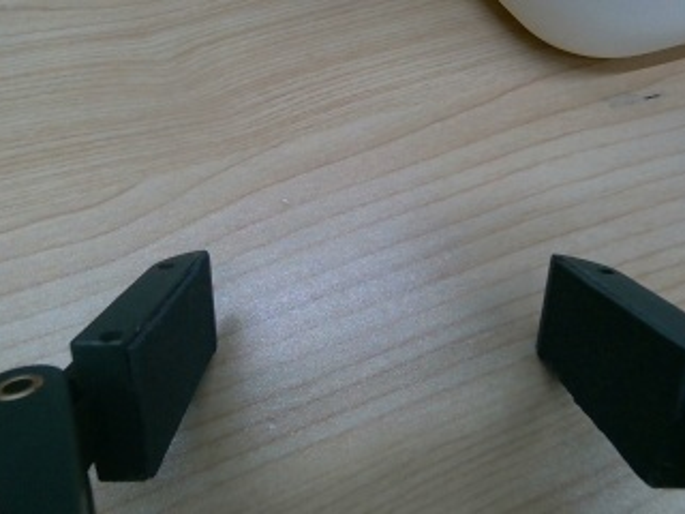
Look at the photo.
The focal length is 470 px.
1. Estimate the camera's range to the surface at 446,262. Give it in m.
0.115 m
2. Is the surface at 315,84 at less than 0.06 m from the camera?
no
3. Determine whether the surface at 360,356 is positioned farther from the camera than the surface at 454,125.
no
